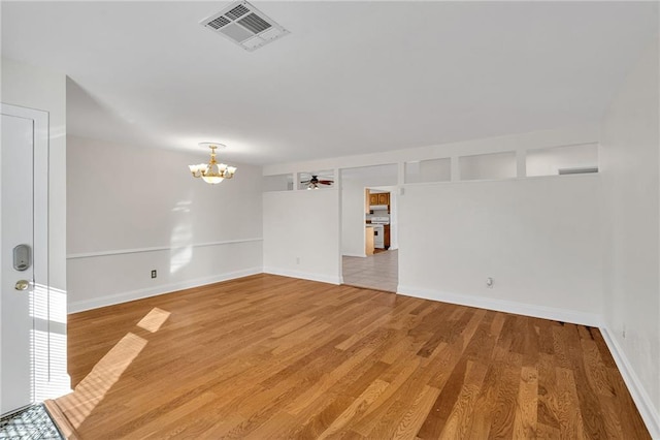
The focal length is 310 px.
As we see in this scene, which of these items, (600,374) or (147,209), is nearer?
(600,374)

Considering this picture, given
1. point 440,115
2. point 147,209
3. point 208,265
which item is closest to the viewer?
point 440,115

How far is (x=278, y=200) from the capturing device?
21.8ft

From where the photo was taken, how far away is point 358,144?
4613mm

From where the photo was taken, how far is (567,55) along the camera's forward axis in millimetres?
2070

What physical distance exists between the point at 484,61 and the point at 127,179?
4.82 meters

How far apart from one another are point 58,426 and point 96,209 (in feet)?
10.5

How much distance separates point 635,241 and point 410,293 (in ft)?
9.82

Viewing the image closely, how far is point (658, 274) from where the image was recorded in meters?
1.80

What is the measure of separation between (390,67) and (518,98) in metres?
1.43

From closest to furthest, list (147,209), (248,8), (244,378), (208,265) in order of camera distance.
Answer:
(248,8)
(244,378)
(147,209)
(208,265)

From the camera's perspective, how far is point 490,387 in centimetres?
234

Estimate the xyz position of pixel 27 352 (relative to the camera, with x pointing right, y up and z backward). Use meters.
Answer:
(-2.05, -0.90, -2.10)

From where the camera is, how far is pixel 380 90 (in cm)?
264

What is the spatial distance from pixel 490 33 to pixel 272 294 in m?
4.35

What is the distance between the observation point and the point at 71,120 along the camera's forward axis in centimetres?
343

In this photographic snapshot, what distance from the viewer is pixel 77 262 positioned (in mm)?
4145

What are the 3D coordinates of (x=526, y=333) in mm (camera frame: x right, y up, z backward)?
(2160, -1241, -3408)

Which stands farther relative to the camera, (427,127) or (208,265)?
(208,265)

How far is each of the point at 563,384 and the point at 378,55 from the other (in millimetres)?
2788

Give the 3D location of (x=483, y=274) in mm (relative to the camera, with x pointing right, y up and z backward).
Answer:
(2119, -749, -4289)

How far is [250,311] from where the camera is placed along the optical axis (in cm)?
415

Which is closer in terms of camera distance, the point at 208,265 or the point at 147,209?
the point at 147,209
